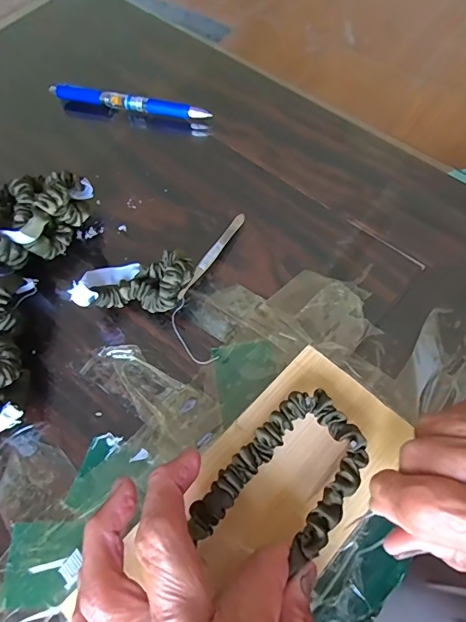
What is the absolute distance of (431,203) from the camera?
13.01 inches

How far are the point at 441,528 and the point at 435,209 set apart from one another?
0.803 feet

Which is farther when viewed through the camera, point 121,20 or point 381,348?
point 121,20

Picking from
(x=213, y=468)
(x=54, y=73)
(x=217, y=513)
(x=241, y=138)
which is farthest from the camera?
(x=54, y=73)

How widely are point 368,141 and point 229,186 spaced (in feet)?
0.41

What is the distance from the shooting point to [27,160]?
36.9cm

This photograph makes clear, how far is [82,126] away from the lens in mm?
383

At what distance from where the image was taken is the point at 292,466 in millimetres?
232

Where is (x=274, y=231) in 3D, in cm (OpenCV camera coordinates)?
(3.2, -6.0, 32.6)

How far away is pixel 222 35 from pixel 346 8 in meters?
0.42

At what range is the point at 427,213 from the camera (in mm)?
326

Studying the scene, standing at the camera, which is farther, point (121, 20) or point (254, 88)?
point (121, 20)

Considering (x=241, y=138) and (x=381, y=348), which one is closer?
(x=381, y=348)

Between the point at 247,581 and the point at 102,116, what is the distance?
383 mm

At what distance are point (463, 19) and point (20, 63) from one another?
1248 millimetres

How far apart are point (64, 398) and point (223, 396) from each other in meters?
0.10

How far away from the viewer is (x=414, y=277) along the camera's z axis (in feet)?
1.00

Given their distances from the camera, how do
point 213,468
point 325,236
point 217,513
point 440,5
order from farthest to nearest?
point 440,5
point 325,236
point 213,468
point 217,513

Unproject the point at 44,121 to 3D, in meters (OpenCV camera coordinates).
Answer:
(-0.169, -0.170, 0.389)

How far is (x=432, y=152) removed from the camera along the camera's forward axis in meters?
1.37

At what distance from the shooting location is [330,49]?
53.58 inches

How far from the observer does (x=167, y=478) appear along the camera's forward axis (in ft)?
0.61

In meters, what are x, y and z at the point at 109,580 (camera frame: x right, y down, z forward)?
(-0.047, 0.102, 0.163)
